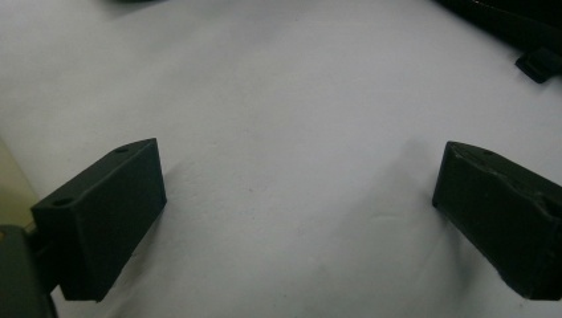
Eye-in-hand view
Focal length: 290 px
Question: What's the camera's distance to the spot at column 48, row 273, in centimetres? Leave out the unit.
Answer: 5.4

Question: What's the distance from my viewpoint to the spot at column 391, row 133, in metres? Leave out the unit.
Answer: 0.108

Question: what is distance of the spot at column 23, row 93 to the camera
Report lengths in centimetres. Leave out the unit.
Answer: 11.0

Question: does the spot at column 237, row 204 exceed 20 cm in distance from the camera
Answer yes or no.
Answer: No

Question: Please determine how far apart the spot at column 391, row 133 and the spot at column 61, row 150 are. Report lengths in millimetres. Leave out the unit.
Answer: 120

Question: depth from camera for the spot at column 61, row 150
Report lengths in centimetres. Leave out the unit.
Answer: 10.1

